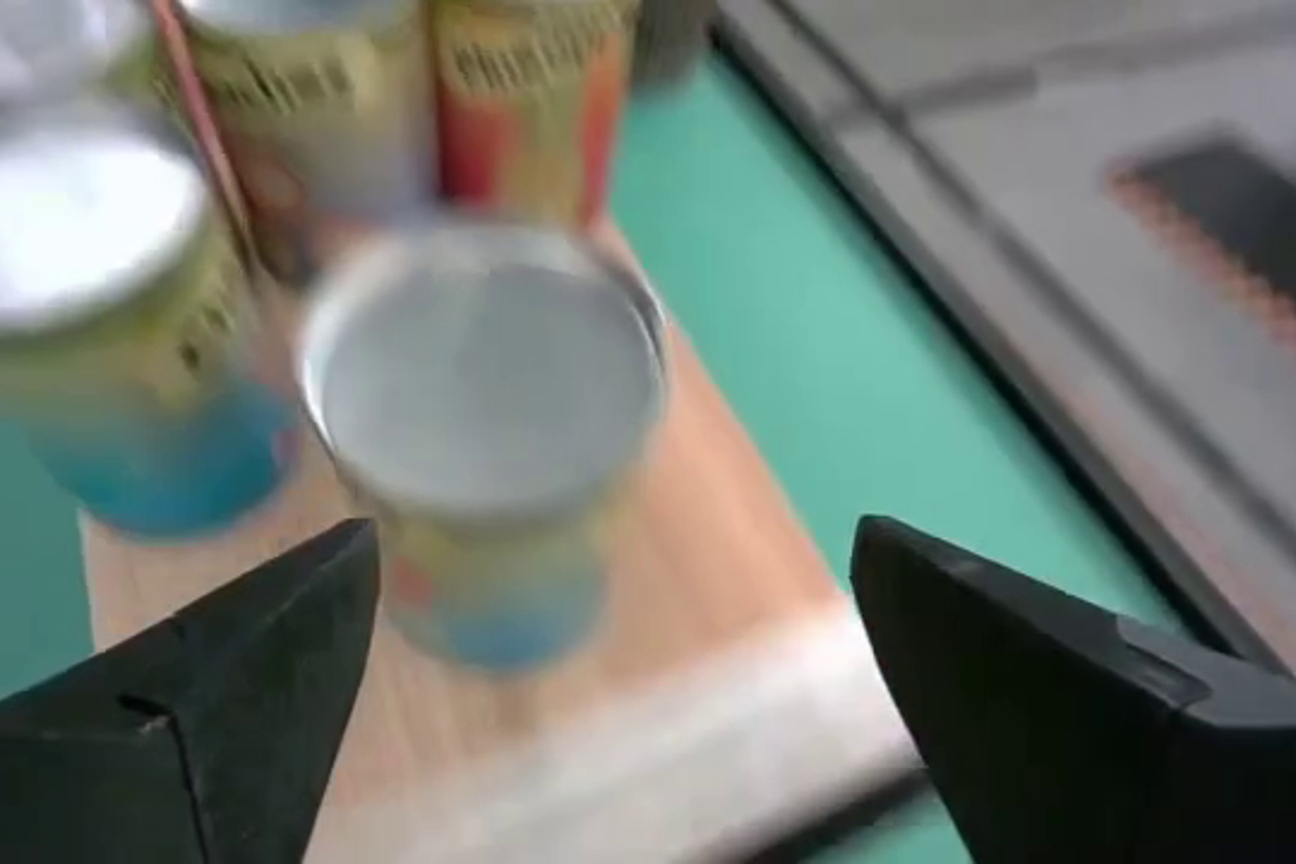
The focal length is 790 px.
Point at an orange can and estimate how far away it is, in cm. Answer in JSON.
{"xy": [531, 56], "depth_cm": 21.7}
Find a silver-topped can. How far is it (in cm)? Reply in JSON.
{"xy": [34, 241], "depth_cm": 15.0}
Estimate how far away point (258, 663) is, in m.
0.07
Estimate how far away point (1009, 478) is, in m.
0.42
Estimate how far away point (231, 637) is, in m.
0.07
